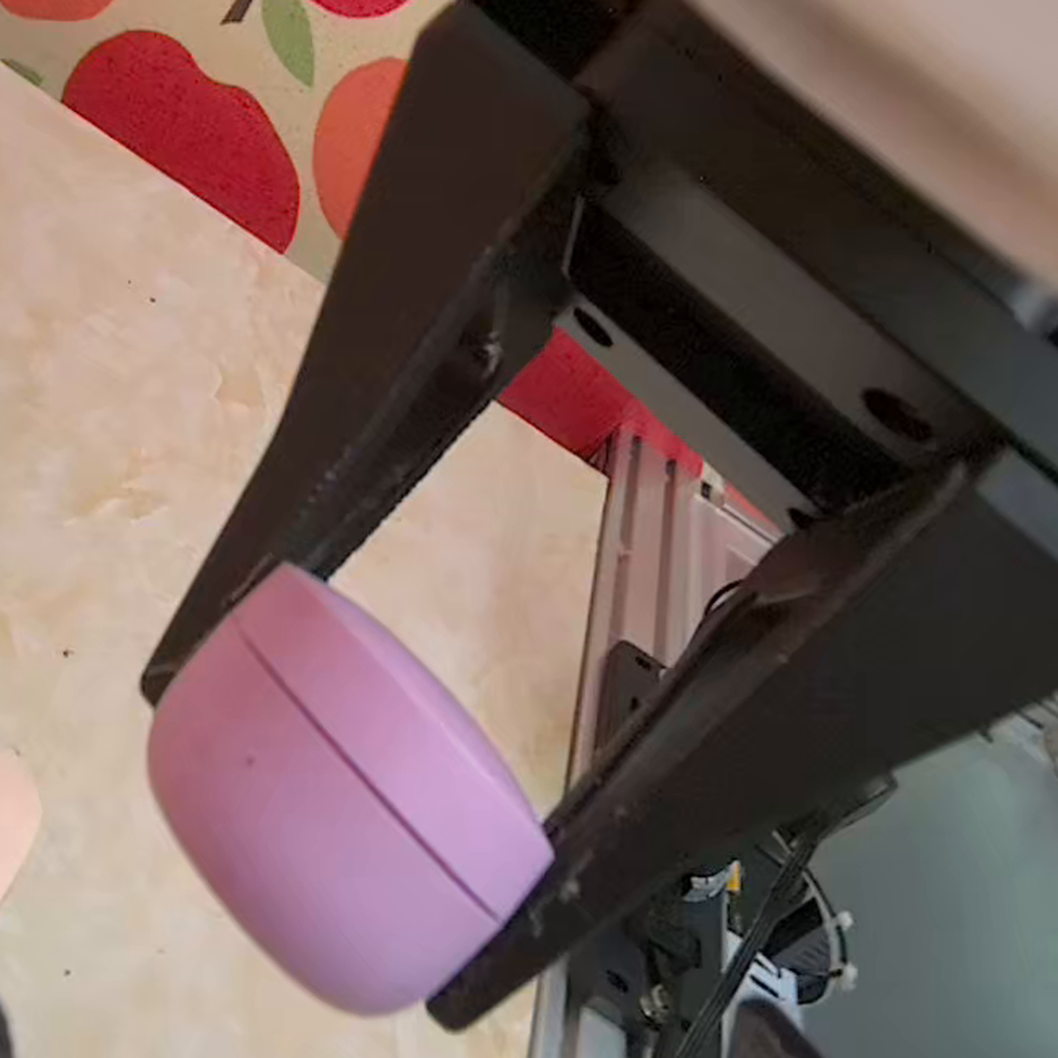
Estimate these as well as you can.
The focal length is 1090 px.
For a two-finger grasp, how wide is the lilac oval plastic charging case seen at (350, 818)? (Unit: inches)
1.5 inches, roughly.

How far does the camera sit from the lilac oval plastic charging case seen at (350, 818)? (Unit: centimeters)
The camera is 9.8 centimeters from the lilac oval plastic charging case seen at (350, 818).

